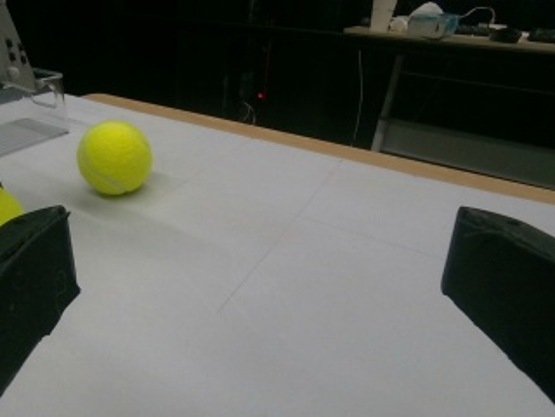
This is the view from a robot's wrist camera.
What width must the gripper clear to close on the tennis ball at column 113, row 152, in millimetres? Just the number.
63
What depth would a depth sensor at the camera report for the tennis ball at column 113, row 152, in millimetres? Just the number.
315
